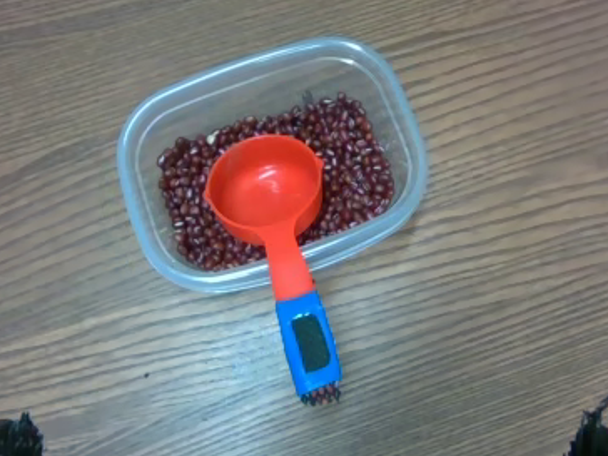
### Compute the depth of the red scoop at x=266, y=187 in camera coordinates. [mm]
The red scoop at x=266, y=187 appears at a camera distance of 322 millimetres.

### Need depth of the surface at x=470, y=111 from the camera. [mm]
The camera is separated from the surface at x=470, y=111 by 368 millimetres.

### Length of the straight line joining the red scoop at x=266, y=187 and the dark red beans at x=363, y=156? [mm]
The Euclidean distance from the red scoop at x=266, y=187 to the dark red beans at x=363, y=156 measures 62 millimetres.

